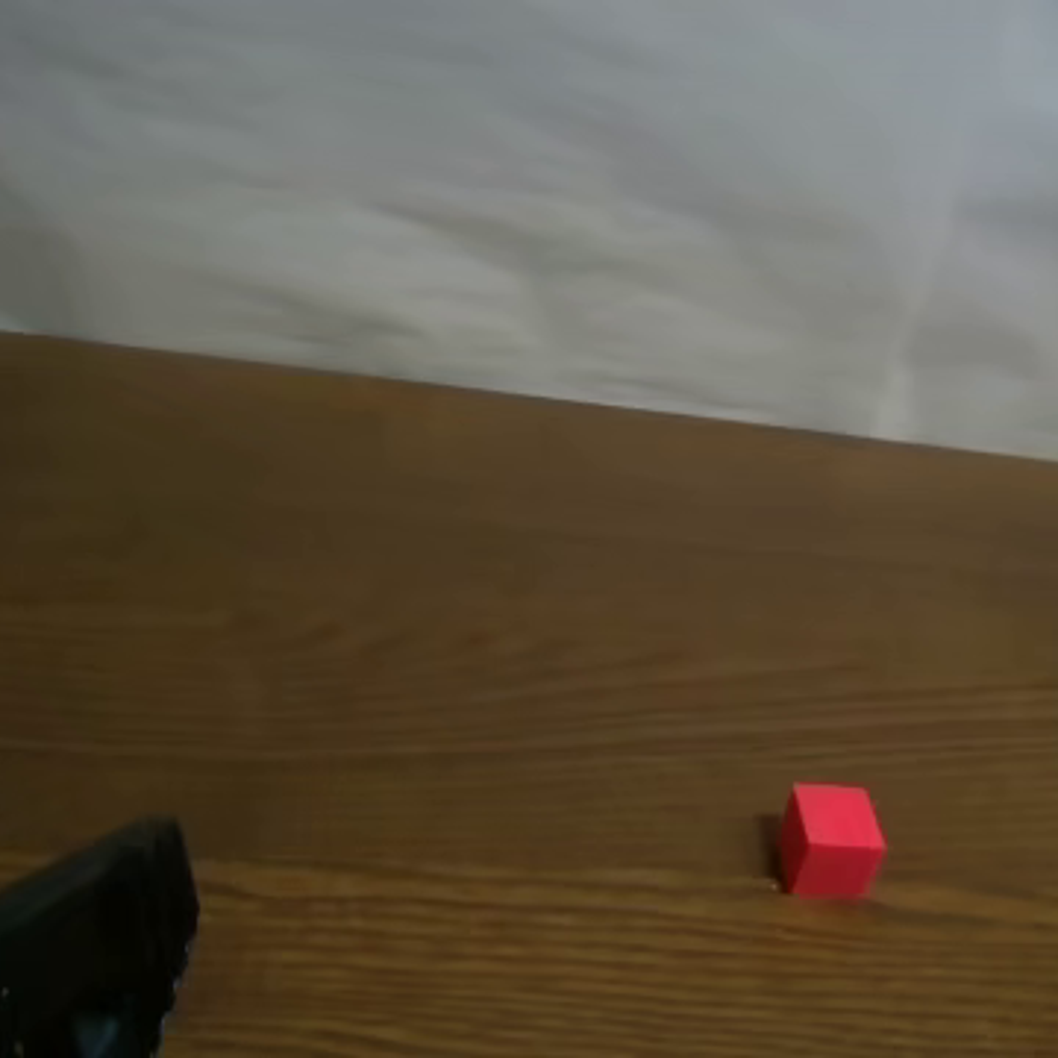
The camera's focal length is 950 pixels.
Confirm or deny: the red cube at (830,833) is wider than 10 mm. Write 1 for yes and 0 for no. 1
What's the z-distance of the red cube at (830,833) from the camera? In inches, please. About 12.1 in.
